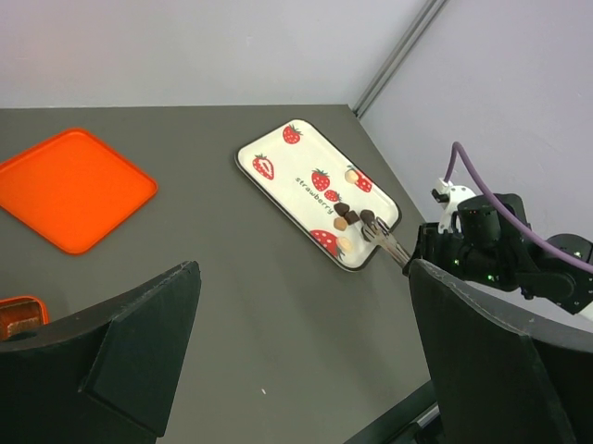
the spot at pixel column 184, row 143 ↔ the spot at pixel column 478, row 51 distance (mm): 656
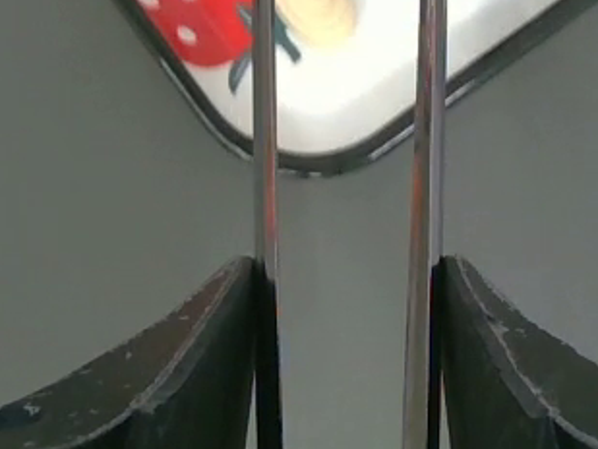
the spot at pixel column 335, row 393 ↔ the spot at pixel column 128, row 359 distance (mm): 201
